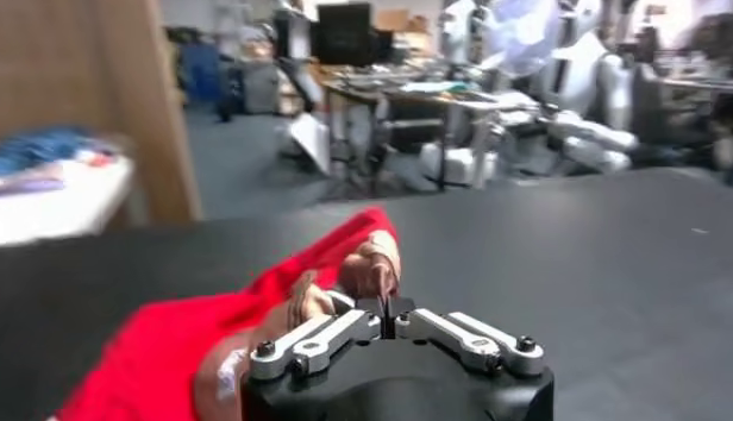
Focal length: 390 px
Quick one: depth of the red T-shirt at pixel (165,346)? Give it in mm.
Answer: 317 millimetres
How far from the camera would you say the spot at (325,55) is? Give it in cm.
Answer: 217.8 centimetres
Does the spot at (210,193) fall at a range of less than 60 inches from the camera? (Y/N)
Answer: N
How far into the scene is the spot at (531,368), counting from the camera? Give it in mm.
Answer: 155 millimetres
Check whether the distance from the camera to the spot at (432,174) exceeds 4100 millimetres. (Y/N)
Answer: N
